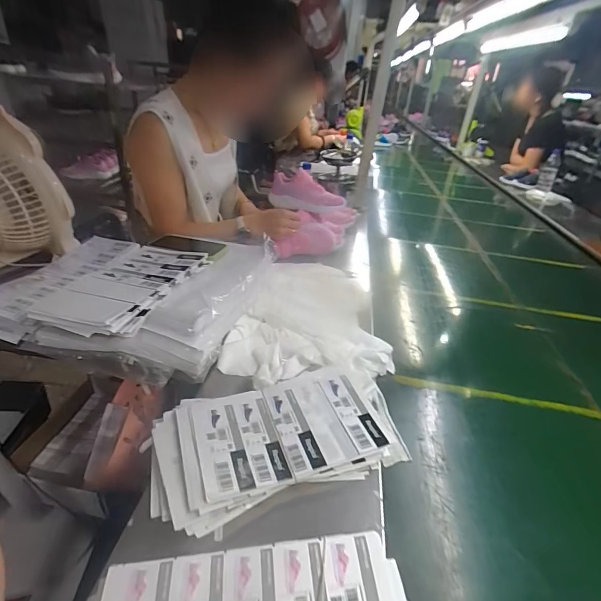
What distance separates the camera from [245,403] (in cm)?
50.7

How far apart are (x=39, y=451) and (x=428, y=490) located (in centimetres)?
95.8

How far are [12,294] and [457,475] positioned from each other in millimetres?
724

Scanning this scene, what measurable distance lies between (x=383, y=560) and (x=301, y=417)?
0.187 metres

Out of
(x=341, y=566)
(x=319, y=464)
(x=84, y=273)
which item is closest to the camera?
(x=341, y=566)

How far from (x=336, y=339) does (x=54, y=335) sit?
0.434 metres

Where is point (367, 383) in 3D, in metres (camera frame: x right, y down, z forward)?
(0.104, 0.129, 0.577)

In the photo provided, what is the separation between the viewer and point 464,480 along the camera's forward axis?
496 mm

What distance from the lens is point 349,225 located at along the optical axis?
3.908 ft

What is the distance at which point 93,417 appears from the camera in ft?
3.315

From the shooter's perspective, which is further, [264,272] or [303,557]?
[264,272]

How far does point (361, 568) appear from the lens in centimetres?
32.7

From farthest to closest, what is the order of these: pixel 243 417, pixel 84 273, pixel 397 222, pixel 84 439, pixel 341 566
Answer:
1. pixel 397 222
2. pixel 84 439
3. pixel 84 273
4. pixel 243 417
5. pixel 341 566

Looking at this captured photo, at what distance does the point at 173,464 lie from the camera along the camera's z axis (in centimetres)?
42.7

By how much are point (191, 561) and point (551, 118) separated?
2.671 m

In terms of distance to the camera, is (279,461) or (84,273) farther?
(84,273)

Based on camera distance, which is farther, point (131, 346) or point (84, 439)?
point (84, 439)

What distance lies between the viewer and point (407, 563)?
40.0cm

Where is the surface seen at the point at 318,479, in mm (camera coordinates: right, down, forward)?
(21, 209, 432)

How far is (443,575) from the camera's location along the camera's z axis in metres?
0.396

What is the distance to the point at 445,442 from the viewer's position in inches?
21.48

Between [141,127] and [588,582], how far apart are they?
102.5 centimetres

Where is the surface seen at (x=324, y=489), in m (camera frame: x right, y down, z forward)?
(0.029, 0.225, 0.440)
